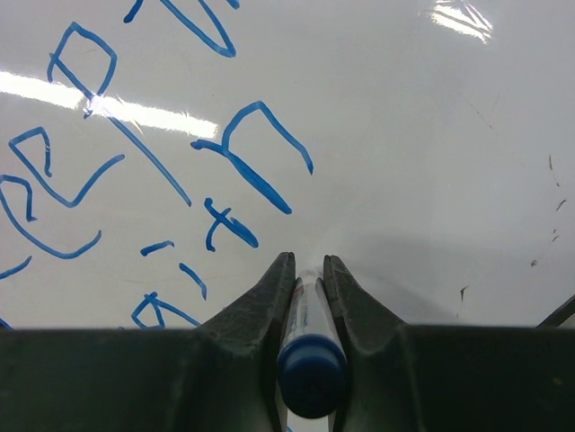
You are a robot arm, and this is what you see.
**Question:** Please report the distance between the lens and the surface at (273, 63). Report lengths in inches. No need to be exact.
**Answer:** 7

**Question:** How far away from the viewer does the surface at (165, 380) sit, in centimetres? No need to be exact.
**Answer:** 3

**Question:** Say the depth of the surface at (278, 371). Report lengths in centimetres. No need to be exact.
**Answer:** 7

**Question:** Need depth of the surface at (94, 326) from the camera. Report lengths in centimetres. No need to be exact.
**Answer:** 23

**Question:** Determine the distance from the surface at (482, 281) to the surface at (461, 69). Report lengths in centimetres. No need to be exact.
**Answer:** 9

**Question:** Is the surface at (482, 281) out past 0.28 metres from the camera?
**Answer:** No.

